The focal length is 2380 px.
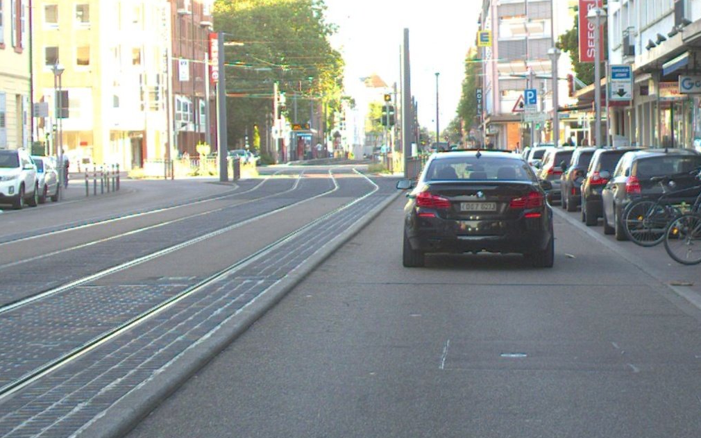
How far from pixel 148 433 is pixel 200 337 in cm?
575

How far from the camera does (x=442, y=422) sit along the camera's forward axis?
13221 millimetres

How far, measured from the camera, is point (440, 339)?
18.9 m

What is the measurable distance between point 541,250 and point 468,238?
3.61 ft

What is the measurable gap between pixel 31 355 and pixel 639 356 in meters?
4.39

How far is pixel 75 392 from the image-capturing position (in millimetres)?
14101

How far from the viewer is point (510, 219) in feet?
93.7

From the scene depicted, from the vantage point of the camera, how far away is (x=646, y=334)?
19583mm

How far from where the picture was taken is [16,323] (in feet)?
65.5

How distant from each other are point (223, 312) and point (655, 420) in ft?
25.2

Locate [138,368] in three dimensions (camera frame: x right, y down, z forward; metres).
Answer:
(-1.38, 0.97, 15.64)

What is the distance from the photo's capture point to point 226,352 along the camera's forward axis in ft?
54.8

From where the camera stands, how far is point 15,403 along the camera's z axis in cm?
1373

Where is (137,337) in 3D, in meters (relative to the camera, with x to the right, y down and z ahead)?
(-1.63, 0.90, 18.35)

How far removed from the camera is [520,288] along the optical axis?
25.6 m

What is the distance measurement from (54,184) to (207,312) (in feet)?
166

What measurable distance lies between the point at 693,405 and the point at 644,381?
4.47 feet

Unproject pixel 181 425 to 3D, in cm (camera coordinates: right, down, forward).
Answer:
(-91, 111, 1296)
